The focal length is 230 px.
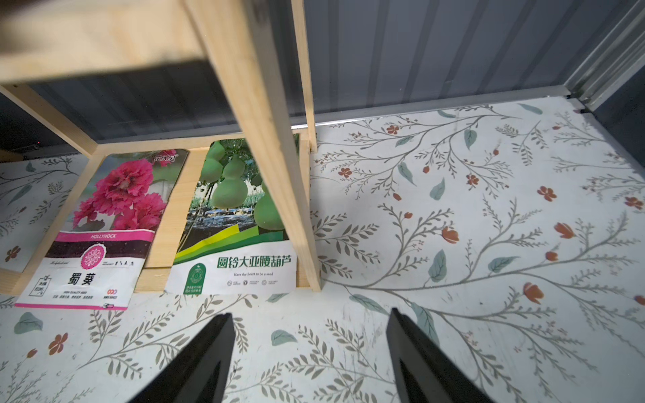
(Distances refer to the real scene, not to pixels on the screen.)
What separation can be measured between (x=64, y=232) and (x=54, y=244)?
0.013 metres

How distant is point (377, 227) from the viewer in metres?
0.243

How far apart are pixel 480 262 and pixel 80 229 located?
42.3 centimetres

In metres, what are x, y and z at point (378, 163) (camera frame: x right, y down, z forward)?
(0.082, -0.041, 0.285)

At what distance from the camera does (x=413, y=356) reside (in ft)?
0.263

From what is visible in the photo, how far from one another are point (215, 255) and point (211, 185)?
0.085m

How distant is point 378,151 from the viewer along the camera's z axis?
0.294 m

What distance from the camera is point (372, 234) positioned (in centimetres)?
24.0

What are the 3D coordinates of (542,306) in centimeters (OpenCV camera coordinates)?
(19.7, 8.7, 19.4)

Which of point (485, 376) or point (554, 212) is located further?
point (554, 212)

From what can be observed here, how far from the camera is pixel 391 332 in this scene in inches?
4.24

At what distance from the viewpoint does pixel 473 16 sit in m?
0.272

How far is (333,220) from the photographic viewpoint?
25.3cm

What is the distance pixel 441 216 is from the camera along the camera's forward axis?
0.796 feet

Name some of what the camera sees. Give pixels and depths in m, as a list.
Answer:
- mat (488,209): 0.241 m

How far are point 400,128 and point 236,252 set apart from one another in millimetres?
255

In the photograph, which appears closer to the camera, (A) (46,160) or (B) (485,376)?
(B) (485,376)

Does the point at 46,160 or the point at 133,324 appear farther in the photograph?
the point at 46,160
